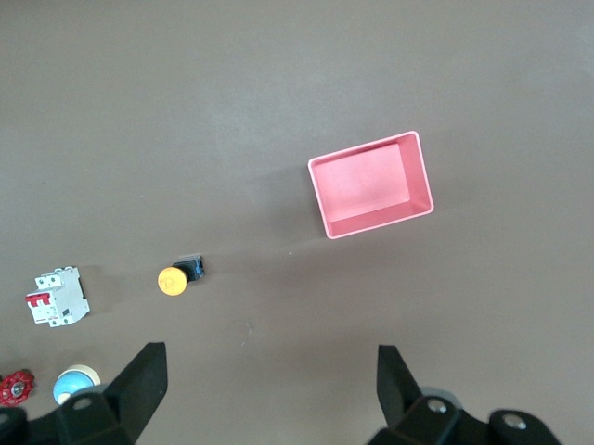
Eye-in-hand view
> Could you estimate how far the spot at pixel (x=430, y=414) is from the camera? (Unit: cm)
10.1 cm
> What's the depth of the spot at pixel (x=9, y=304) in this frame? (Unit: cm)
56.3 cm
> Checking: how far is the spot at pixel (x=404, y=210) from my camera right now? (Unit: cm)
50.4 cm
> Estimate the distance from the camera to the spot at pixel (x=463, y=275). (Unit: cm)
55.5 cm
